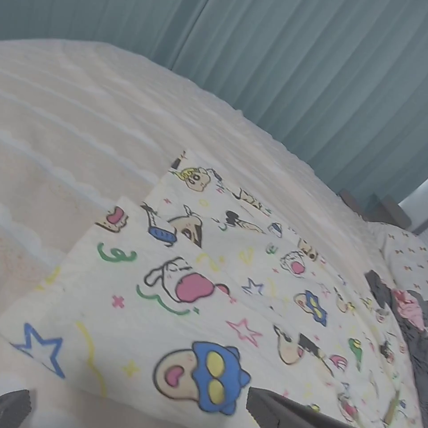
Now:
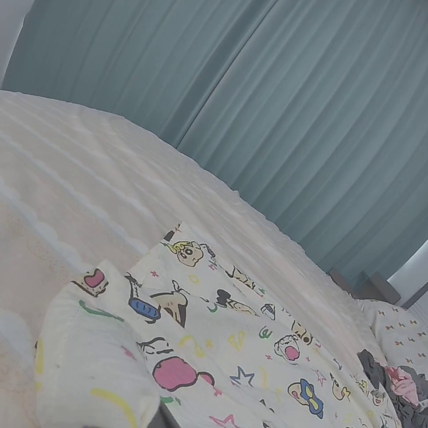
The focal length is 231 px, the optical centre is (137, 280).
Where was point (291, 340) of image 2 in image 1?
[297, 256]
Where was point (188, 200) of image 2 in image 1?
[190, 125]
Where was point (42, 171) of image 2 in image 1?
[45, 118]
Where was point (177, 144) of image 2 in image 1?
[171, 66]
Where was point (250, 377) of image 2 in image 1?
[259, 287]
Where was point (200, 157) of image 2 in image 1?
[197, 78]
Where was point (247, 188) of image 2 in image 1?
[250, 108]
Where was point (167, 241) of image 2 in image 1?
[174, 169]
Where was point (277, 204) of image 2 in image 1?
[283, 124]
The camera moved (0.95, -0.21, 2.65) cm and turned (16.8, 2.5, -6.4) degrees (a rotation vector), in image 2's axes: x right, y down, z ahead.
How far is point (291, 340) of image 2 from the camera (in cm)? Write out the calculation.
In image 1: (297, 256)
Lens distortion: too large to triangulate
Estimated depth ≈ 24.1 cm
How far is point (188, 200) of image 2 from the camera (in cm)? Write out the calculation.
In image 1: (190, 125)
Lens distortion: too large to triangulate
Estimated depth ≈ 45.9 cm
